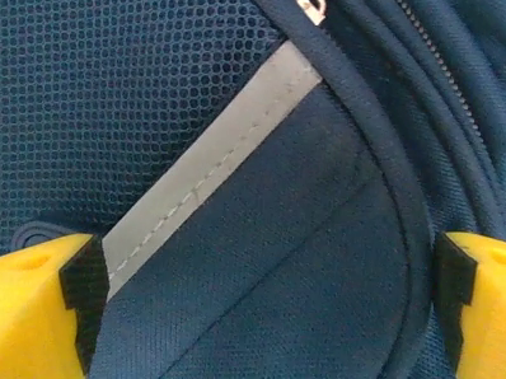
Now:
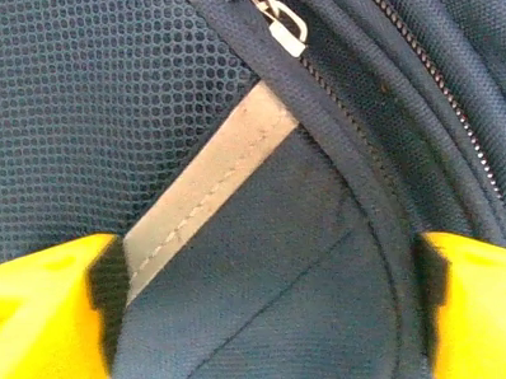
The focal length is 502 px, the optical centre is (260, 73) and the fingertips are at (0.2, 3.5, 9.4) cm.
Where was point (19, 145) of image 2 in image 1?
[41, 110]
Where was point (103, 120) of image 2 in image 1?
[128, 82]
